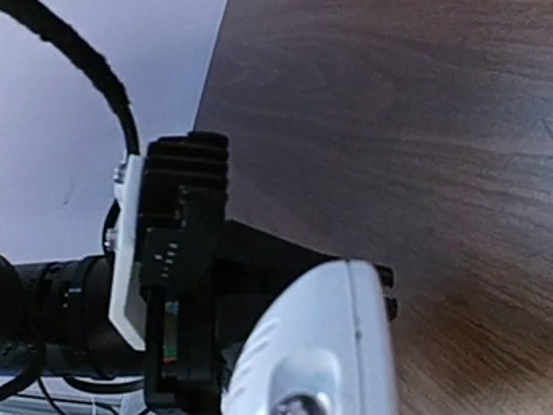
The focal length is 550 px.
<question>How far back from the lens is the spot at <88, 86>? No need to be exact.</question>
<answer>Approximately 70 cm</answer>
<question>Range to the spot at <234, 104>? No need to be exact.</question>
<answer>Approximately 57 cm</answer>
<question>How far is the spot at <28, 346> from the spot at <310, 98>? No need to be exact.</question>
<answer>Approximately 27 cm</answer>
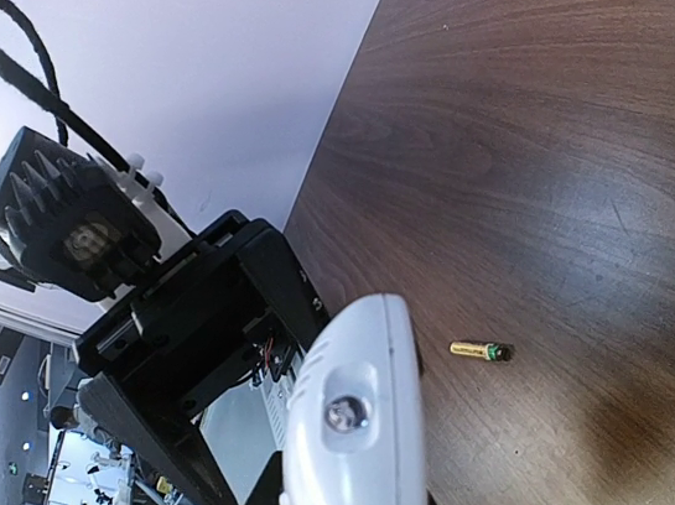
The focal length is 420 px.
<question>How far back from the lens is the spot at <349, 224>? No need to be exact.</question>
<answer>Approximately 49 cm</answer>
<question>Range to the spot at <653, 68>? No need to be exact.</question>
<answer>Approximately 18 cm</answer>
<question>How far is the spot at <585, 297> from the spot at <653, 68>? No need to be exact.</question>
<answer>Approximately 14 cm</answer>
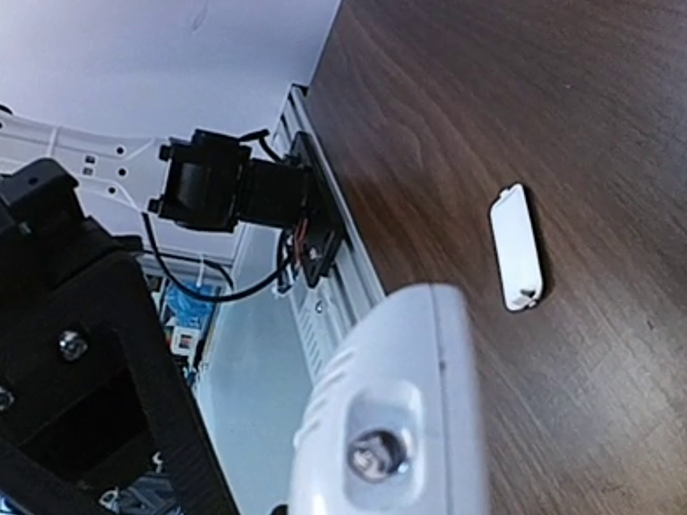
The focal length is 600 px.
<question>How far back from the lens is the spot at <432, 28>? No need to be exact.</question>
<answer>Approximately 40 cm</answer>
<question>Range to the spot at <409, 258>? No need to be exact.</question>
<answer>Approximately 39 cm</answer>
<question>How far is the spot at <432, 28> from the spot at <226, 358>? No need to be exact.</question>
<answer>Approximately 56 cm</answer>
